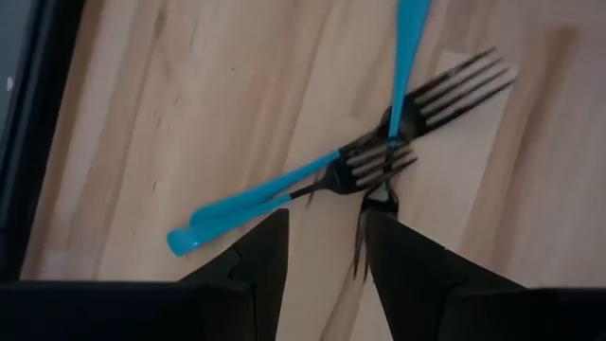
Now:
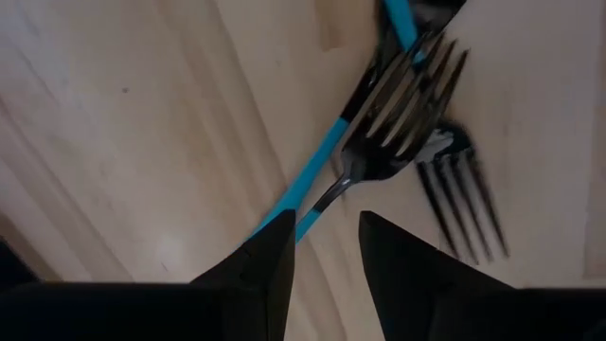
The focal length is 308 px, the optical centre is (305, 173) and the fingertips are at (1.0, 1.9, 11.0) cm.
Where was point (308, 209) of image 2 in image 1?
[286, 193]
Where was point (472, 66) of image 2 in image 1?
[417, 168]
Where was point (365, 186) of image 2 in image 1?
[328, 193]
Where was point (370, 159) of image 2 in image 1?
[340, 179]
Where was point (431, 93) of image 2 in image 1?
[390, 163]
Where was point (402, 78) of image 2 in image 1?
[379, 146]
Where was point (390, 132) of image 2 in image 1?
[361, 167]
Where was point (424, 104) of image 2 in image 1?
[384, 164]
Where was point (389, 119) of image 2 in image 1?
[364, 159]
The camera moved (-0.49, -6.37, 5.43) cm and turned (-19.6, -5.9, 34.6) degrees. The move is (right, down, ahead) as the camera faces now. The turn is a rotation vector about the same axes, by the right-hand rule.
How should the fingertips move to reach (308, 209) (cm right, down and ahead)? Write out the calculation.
In image 1: (286, 193)
Lens distortion: small
Without the rotation = (286, 193) rotated by (19.6, 5.9, -34.6) degrees = (299, 90)
Shift in y = 90 - 209 = -119 px
Pixels from centre = 90 - 173 = -83 px
Depth = (focal length * move down - pixels from centre * move ahead) / shift = (308 * (-6.37) - (-83) * 5.43) / (-119) = (-1961.96 - (-450.69)) / (-119) = -1511.27 / (-119) = 12.7 cm
Right of the camera = (x - centre x) * depth / focal length = (308 - 305) * 12.7 / 308 = 0.1 cm
Down from the camera = (y - centre y) * depth / focal length = (209 - 173) * 12.7 / 308 = 1.5 cm
Offset = (right, down, depth) - fingertips = (0.1, 1.5, 12.7) - (1.0, 1.9, 11.0) = (-0.9, -0.4, 1.7) cm
Is that point where the fingertips would close? no
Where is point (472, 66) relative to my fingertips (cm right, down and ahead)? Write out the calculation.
In image 1: (417, 168)
Lens distortion: small
Without the rotation = (417, 168) rotated by (19.6, 5.9, -34.6) degrees = (406, -24)
Shift in y = -24 - 66 = -90 px
Pixels from centre = -24 - 173 = -197 px
Depth = (focal length * move down - pixels from centre * move ahead) / shift = (308 * (-6.37) - (-197) * 5.43) / (-90) = (-1961.96 - (-1069.71)) / (-90) = -892.25 / (-90) = 9.9 cm
Right of the camera ≈ 5.5 cm
Down from the camera ≈ -3.5 cm
Offset = (right, down, depth) - fingertips = (5.5, -3.5, 9.9) - (1.0, 1.9, 11.0) = (4.5, -5.4, -1.1) cm
Is that point where the fingertips would close? no
